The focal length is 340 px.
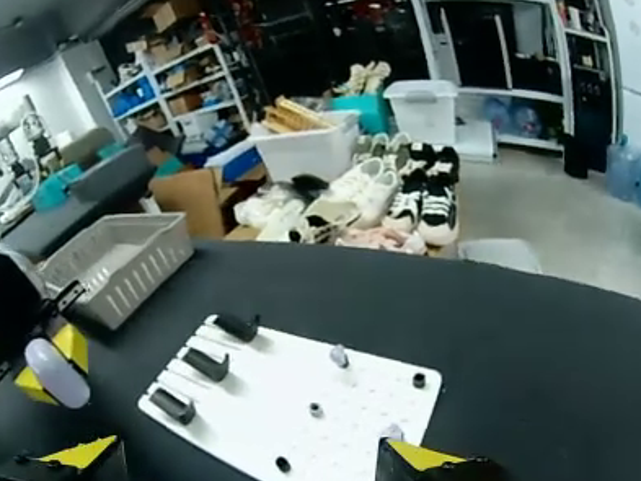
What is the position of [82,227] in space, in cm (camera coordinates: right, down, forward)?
(-96.3, -10.1, 118.0)

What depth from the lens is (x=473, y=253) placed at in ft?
5.202

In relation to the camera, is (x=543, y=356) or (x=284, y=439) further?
(x=543, y=356)

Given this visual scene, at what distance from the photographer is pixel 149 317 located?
0.474 meters

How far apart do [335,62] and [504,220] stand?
2557 mm

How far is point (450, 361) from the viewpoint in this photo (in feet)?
1.039

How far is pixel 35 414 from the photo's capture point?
1.078 feet

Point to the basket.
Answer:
[113,258]

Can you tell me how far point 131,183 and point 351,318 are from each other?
1374mm

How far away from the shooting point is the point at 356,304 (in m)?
0.411

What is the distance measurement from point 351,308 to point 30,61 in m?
5.405

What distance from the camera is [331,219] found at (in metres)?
0.961

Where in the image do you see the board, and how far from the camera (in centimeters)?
(294, 413), 29.0 centimeters

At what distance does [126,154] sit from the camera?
1.364 m

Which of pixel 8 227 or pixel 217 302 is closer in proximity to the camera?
pixel 217 302

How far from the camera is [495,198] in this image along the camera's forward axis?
2.096 metres

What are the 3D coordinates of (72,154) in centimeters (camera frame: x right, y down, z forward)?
(-246.1, -105.9, 284.2)

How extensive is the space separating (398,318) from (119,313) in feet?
1.380
